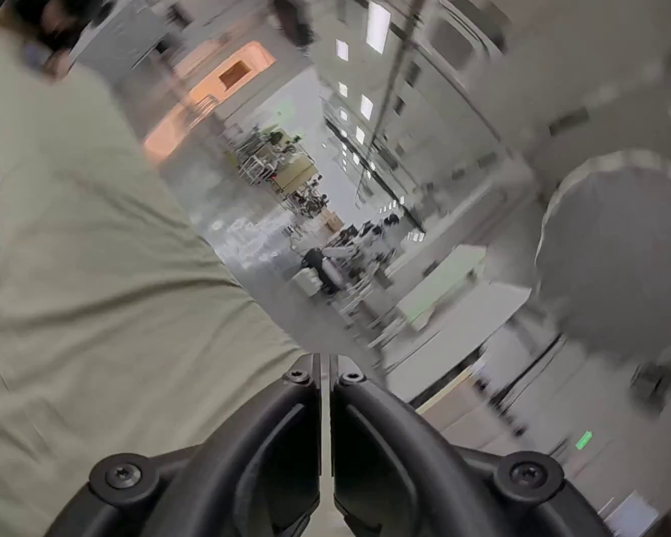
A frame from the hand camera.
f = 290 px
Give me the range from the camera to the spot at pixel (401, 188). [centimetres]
approximately 533.7 centimetres
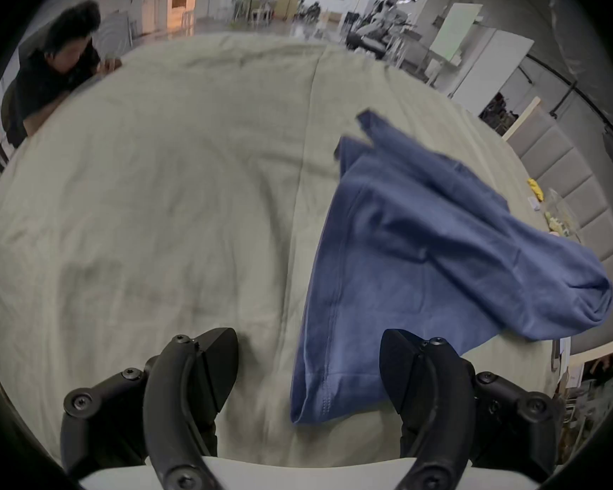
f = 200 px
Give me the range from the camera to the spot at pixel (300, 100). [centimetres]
approximately 19.6 centimetres
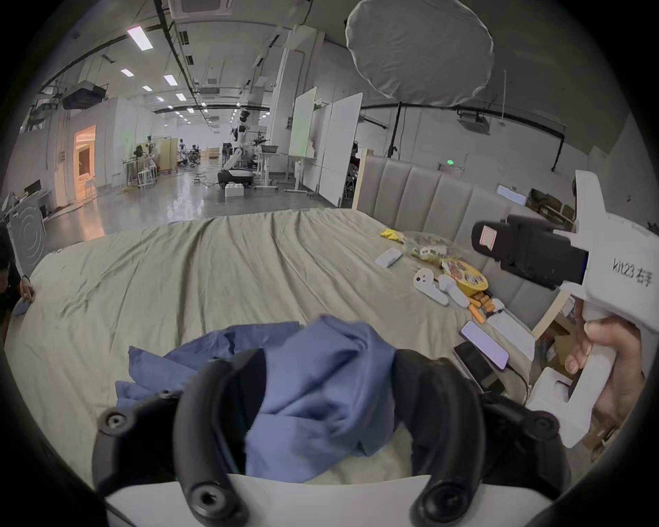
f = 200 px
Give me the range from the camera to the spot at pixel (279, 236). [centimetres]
approximately 67.1 centimetres
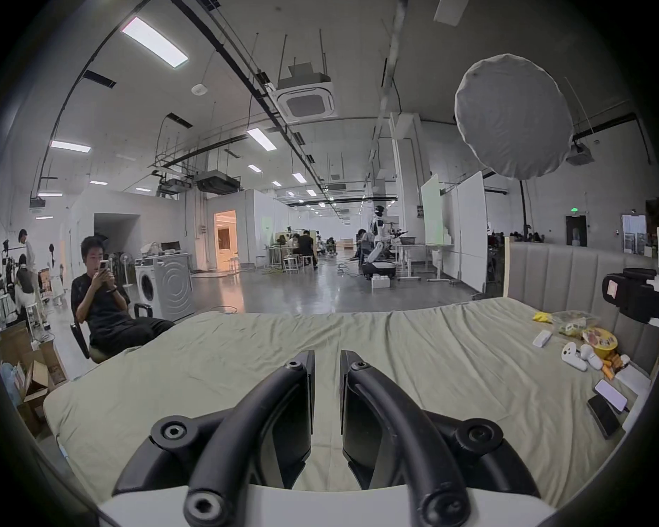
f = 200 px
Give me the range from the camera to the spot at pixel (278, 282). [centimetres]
approximately 460.4 centimetres
